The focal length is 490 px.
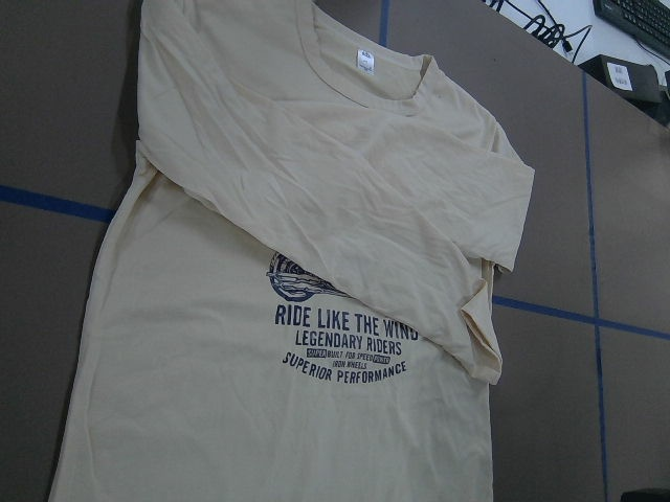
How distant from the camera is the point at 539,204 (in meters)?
0.646

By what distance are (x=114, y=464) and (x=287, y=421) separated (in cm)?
12.9

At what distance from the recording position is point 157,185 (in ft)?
1.210

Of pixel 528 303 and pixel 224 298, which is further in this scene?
pixel 528 303

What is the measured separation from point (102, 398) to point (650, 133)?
3.188 ft

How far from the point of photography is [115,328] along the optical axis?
33.3cm

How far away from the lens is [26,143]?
0.323 metres

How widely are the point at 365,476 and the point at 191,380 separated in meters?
0.180

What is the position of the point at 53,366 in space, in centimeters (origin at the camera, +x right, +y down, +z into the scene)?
(-18.0, 7.2, 31.0)

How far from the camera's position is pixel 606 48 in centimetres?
106.1

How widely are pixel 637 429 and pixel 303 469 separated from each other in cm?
54.6

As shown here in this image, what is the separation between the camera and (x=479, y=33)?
0.636 metres

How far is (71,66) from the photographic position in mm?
347

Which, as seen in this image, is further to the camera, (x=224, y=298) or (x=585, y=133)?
(x=585, y=133)

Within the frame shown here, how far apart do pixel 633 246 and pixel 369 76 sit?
540 millimetres

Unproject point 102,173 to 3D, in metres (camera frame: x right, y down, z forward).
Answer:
(-0.166, -0.058, 0.347)

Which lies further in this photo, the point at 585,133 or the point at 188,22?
the point at 585,133

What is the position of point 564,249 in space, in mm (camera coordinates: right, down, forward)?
(311, -6, 661)

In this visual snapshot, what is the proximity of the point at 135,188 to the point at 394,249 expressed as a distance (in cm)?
24.5

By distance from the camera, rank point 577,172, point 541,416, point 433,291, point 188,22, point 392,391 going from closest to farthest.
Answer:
point 188,22
point 392,391
point 433,291
point 541,416
point 577,172

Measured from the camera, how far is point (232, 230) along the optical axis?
1.300 feet

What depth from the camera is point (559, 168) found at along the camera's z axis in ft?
2.258

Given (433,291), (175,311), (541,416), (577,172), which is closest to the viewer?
(175,311)
